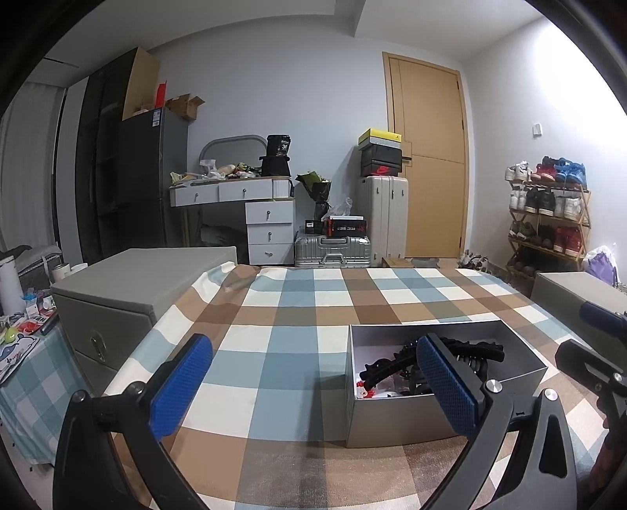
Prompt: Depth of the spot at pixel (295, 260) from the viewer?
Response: Roughly 1.5 meters.

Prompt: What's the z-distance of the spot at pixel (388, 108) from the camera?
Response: Roughly 1.8 meters.

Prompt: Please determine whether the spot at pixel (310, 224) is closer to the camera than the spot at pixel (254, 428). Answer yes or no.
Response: No.

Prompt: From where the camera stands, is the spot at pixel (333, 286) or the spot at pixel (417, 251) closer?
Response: The spot at pixel (333, 286).

